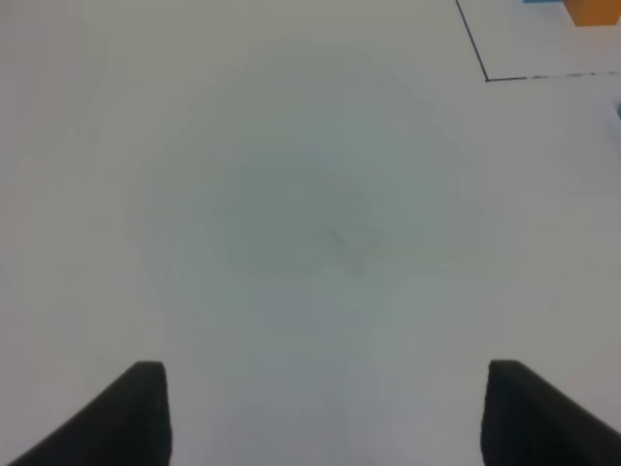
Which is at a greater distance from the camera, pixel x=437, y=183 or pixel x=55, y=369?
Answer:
pixel x=437, y=183
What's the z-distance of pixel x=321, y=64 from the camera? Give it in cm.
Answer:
50.9 centimetres
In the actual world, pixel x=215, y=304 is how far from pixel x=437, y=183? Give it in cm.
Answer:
18.4 centimetres
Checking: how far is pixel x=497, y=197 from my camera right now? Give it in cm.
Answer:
42.8 centimetres
